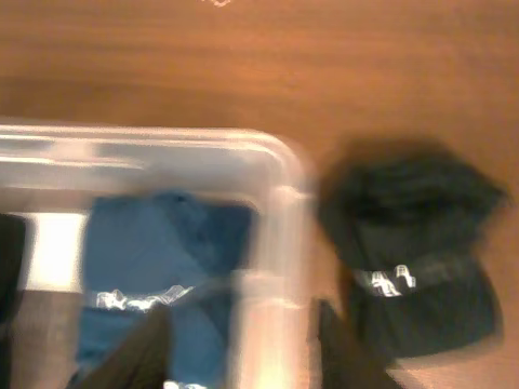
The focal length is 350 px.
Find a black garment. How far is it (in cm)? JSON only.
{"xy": [409, 204], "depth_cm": 27.5}
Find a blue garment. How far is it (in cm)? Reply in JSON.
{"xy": [167, 241], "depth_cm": 23.4}
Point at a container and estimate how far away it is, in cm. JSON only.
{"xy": [31, 171], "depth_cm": 33.3}
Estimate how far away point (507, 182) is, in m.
0.303
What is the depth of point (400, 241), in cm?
27.0
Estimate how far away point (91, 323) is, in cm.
25.6
